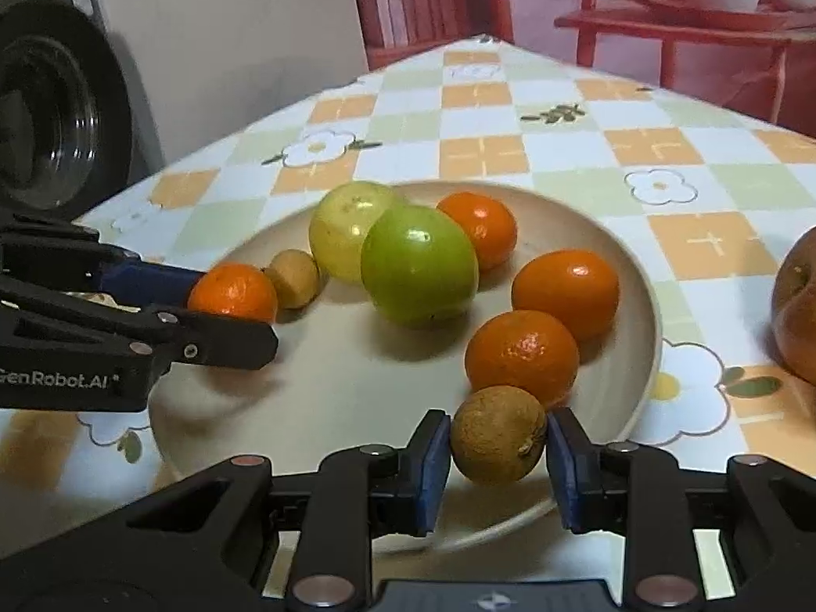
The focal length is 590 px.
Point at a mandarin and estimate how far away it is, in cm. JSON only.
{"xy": [526, 351], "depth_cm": 18.4}
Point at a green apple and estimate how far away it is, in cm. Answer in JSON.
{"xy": [421, 273], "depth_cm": 21.1}
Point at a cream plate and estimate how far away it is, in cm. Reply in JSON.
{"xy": [351, 379], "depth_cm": 22.0}
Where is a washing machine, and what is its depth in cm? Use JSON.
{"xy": [30, 117], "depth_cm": 88.5}
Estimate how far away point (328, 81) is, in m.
1.11
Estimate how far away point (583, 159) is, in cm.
35.5
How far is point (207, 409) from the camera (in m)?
0.20
